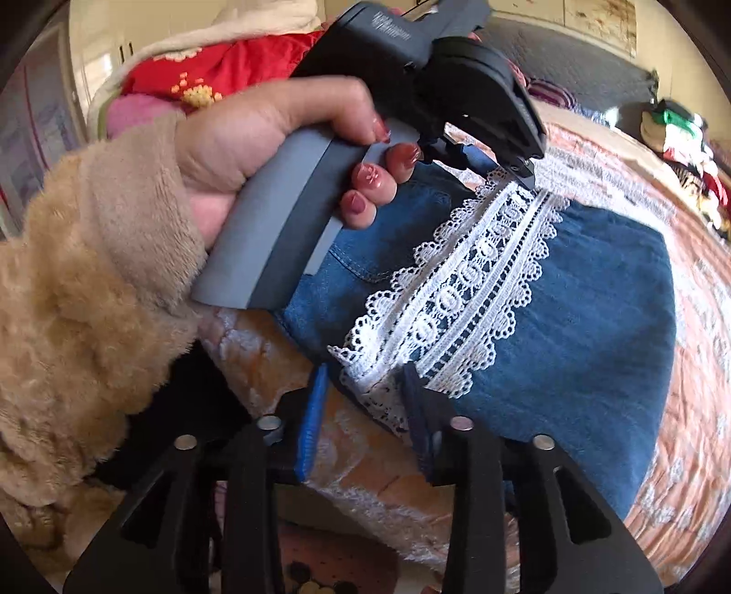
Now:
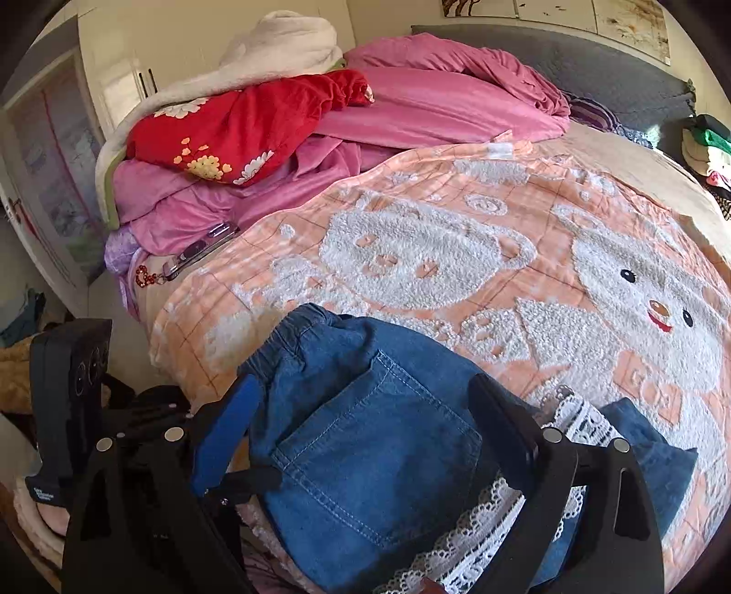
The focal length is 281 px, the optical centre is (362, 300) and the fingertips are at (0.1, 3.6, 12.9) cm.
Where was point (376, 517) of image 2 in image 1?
[361, 255]
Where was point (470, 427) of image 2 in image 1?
[439, 191]
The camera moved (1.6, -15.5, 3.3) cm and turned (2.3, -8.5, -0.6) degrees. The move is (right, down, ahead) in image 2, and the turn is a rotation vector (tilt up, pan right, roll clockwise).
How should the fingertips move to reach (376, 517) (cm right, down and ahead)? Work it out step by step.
Same point in image 1: (361, 255)
Lens distortion: too large to triangulate
Depth ≈ 13.6 cm
Right of the camera ≈ 0.8 cm
Down from the camera ≈ 13.5 cm
From the fingertips = (right, down, depth) − fingertips = (0.8, 13.5, 13.6) − (0.1, 3.6, 12.9) = (0.7, 9.9, 0.7) cm
Between the fingers? no
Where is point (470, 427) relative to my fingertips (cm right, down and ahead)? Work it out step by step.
Same point in image 1: (439, 191)
Lens distortion: too large to triangulate
Depth ≈ 15.6 cm
Right of the camera ≈ 6.9 cm
Down from the camera ≈ 8.1 cm
From the fingertips = (right, down, depth) − fingertips = (6.9, 8.1, 15.6) − (0.1, 3.6, 12.9) = (6.8, 4.5, 2.7) cm
Between the fingers? no
